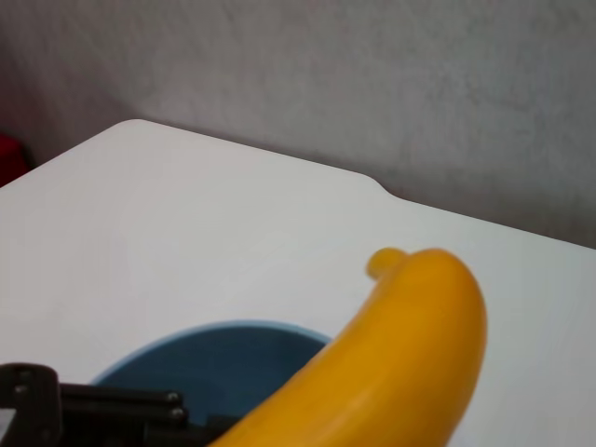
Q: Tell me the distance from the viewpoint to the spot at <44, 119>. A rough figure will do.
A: approx. 42in
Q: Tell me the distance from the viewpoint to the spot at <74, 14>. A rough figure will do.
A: approx. 31in
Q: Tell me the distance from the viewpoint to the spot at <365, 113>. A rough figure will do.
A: approx. 23in
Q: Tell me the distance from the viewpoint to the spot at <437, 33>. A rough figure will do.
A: approx. 19in
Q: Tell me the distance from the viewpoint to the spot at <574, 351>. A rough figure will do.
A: approx. 16in
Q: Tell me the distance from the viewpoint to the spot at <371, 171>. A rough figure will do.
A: approx. 25in
